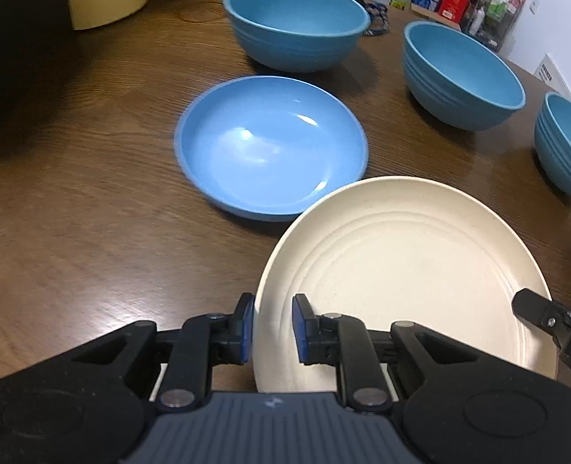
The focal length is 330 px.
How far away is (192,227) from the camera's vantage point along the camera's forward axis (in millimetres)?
236

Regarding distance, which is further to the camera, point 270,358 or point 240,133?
point 240,133

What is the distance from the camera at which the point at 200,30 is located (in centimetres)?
36.0

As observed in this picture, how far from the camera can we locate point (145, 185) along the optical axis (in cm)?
24.8

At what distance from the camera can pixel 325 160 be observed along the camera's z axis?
0.875ft

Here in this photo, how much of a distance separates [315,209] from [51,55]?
418mm

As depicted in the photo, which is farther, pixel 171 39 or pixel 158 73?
pixel 171 39

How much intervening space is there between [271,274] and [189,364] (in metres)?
0.088

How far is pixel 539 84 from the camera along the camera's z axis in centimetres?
44.6

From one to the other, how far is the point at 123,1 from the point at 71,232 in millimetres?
358

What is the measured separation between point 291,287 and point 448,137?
260 mm

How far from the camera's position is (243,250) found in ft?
0.762

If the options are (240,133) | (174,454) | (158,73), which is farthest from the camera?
(158,73)

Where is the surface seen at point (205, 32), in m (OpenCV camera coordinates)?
(-0.100, -0.254, 0.358)

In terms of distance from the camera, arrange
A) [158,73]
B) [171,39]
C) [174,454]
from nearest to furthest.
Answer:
[174,454] → [158,73] → [171,39]

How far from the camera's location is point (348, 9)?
12.16 inches

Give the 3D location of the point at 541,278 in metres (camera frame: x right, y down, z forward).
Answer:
(0.171, 0.032, 0.170)

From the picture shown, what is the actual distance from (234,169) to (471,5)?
6.316 feet

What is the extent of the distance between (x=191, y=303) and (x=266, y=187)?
103mm

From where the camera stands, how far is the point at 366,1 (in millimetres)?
453

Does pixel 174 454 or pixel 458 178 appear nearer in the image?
pixel 174 454

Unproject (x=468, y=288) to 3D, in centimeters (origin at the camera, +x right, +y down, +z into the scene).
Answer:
(11.9, 3.7, 19.0)

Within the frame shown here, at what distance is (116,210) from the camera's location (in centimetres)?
23.5
